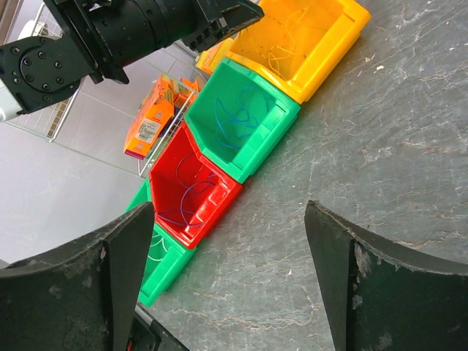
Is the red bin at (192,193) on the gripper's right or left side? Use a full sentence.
Relative to my fingers, the red bin at (192,193) is on my left.
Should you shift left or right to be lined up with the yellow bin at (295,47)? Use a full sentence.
The side of the gripper that the yellow bin at (295,47) is on is the right.
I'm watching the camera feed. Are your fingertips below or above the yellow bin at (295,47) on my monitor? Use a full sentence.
In the photo, the fingertips are below the yellow bin at (295,47).
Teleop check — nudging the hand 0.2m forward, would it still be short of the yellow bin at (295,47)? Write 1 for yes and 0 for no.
1
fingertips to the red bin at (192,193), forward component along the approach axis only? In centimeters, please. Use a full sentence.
Counting only the direction the gripper points, the red bin at (192,193) is ahead of the jaw tips by 22.1cm.
